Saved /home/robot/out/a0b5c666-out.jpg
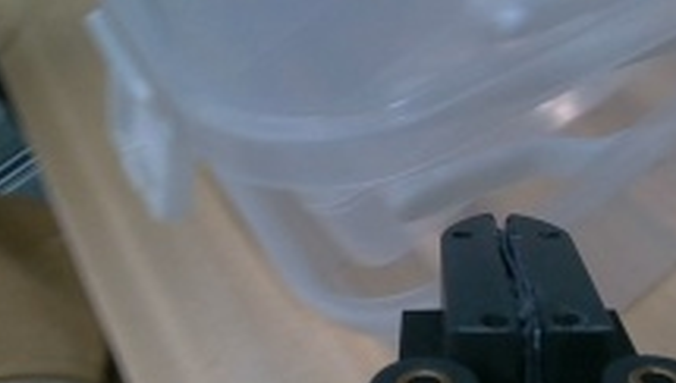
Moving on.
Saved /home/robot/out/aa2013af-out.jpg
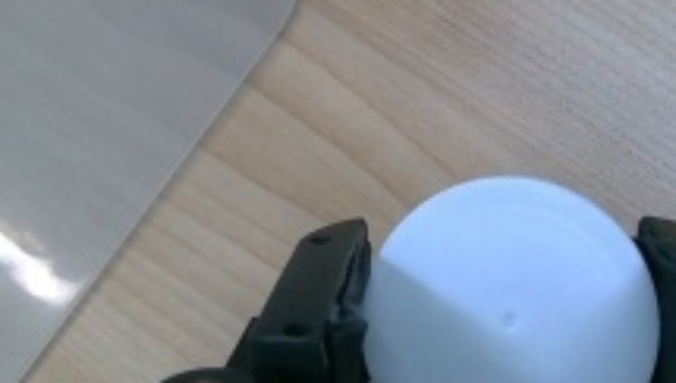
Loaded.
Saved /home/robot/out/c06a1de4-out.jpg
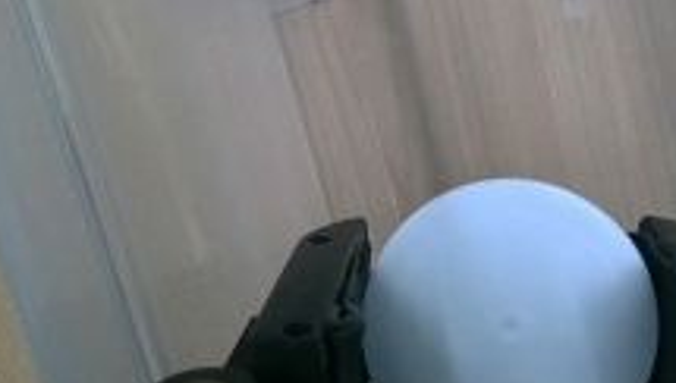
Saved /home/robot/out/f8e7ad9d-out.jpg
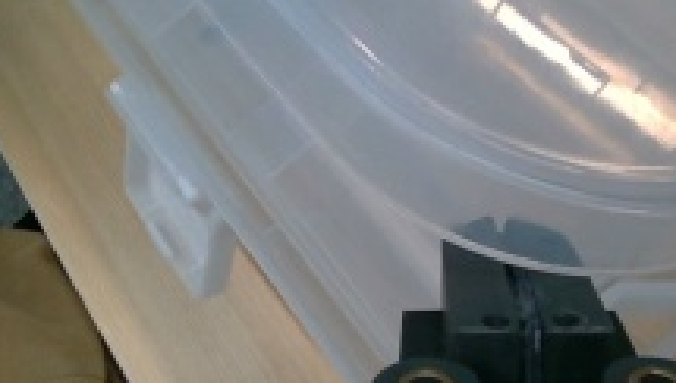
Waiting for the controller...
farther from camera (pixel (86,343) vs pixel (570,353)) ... Pixel (86,343).
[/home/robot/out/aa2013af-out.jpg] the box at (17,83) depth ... 18 cm.
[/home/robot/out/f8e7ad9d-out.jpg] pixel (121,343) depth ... 33 cm.
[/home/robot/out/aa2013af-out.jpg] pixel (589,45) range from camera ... 16 cm.
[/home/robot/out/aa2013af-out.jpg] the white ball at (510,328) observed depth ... 8 cm.
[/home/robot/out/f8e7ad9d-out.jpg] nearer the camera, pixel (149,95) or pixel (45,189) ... Pixel (149,95).
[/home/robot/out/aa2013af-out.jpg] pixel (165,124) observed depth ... 17 cm.
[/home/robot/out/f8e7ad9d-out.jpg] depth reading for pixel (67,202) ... 37 cm.
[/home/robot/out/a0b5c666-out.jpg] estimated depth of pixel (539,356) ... 8 cm.
